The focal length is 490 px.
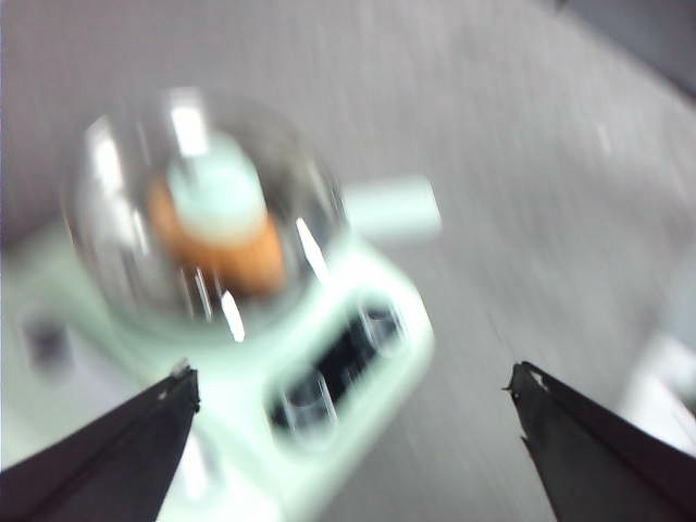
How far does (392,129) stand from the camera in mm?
539

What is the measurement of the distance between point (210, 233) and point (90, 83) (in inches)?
11.45

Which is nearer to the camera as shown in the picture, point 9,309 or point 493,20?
point 9,309

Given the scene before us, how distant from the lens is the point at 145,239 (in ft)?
0.957

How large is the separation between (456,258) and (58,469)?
1.454ft

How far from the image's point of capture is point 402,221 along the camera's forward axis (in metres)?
0.495

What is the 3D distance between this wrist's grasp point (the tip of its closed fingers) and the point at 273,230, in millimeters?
201

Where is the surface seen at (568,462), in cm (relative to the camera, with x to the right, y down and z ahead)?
(4.1, 3.9, 9.5)

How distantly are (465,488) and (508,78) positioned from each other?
47.7 centimetres

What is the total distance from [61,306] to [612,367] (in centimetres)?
47.8

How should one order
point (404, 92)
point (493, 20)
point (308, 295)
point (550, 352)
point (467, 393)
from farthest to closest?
point (493, 20) > point (404, 92) > point (550, 352) > point (467, 393) > point (308, 295)

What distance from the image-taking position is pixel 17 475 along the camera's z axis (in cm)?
7.6

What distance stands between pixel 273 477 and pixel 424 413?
153 mm

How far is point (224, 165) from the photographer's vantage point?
264 mm

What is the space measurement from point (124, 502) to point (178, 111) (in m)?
0.272

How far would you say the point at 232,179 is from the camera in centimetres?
27.0

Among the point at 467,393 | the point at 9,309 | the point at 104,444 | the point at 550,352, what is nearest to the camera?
the point at 104,444

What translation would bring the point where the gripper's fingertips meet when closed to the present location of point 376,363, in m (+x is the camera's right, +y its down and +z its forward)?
(0.014, 0.047, 0.247)

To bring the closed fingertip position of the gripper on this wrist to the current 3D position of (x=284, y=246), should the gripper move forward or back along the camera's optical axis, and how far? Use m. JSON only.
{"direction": "forward", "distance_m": 0.184}

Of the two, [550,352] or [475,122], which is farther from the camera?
[475,122]

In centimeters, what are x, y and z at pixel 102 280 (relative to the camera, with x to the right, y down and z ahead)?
(-13.6, 1.0, 26.6)

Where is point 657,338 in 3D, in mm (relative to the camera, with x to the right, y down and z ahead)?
(313, 80, 516)

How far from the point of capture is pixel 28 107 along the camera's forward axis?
438mm

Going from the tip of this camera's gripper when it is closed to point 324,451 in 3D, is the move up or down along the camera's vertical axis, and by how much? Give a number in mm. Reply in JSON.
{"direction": "down", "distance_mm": 99}

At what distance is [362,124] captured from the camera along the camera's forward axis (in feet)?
1.746

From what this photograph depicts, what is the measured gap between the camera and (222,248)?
0.283m

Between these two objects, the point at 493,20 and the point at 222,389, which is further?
the point at 493,20
